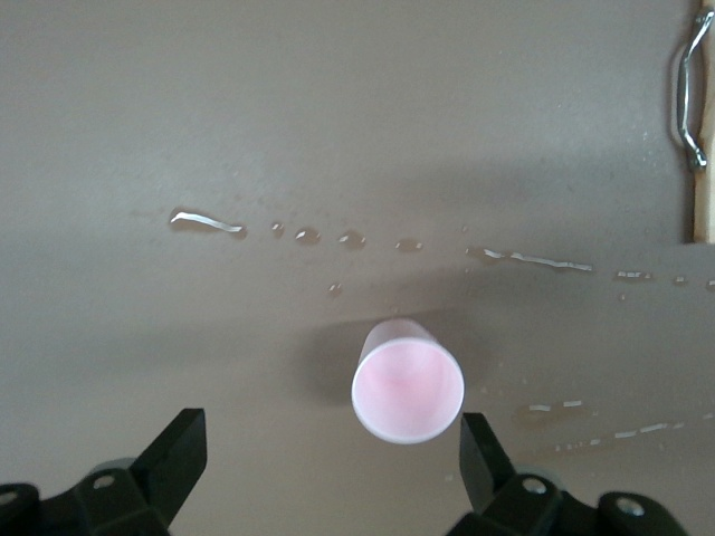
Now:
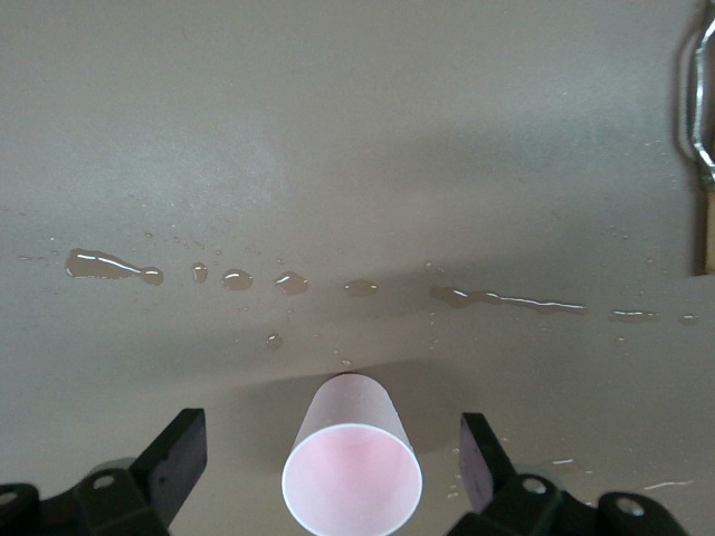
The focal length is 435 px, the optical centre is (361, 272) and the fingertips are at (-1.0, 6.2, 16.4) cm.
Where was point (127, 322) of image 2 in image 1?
[214, 270]
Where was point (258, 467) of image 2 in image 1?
[318, 400]
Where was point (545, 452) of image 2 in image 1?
[558, 394]
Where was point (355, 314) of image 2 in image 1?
[404, 268]
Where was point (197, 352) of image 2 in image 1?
[270, 298]
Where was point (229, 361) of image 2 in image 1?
[296, 306]
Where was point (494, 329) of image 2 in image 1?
[518, 285]
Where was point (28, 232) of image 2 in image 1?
[141, 193]
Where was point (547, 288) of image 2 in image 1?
[562, 251]
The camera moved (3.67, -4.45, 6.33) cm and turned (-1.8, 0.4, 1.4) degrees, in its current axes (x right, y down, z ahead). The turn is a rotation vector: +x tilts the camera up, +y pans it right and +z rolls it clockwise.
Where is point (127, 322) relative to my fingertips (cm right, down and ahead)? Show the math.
In image 1: (214, 270)
Lens distortion: small
Without the rotation = (214, 270) rotated by (1.8, -0.4, -1.4) degrees = (210, 260)
Disparity in x = 210 − 127 = 83 px
Pixels from centre = 210 − 361 = -151 px
Depth = (focal length × move right − pixels from centre × move ahead) ÷ disparity = (435 × 3.67 − (-151) × 6.33) ÷ 83 = (1596.45 − (-955.83)) ÷ 83 = 2552.28 ÷ 83 = 30.8 cm
Right of the camera = (x − centre x) × depth ÷ focal length = (127 − 361) × 30.8 ÷ 435 = -16.6 cm
Down from the camera = (y − centre y) × depth ÷ focal length = (322 − 272) × 30.8 ÷ 435 = 3.5 cm
Offset = (right, down, depth) − fingertips = (-16.6, 3.5, 30.8) − (-1.0, 6.2, 16.4) = (-15.6, -2.7, 14.4) cm
Is that point where the fingertips would close? no
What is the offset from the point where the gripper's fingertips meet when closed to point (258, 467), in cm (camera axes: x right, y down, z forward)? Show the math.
In image 1: (318, 400)
Lens distortion: small
Without the rotation = (318, 400) rotated by (1.8, -0.4, -1.4) degrees = (318, 386)
Disparity in y = 386 − 467 = -81 px
Pixels from centre = 386 − 272 = 114 px
Depth = (focal length × move down − pixels from centre × move ahead) ÷ disparity = (435 × (-4.45) − 114 × 6.33) ÷ (-81) = (-1935.75 − 721.62) ÷ (-81) = -2657.37 ÷ (-81) = 32.8 cm
Right of the camera = (x − centre x) × depth ÷ focal length = (258 − 361) × 32.8 ÷ 435 = -7.8 cm
Down from the camera = (y − centre y) × depth ÷ focal length = (467 − 272) × 32.8 ÷ 435 = 14.7 cm
Offset = (right, down, depth) − fingertips = (-7.8, 14.7, 32.8) − (-1.0, 6.2, 16.4) = (-6.8, 8.5, 16.4) cm
Is that point where the fingertips would close? no
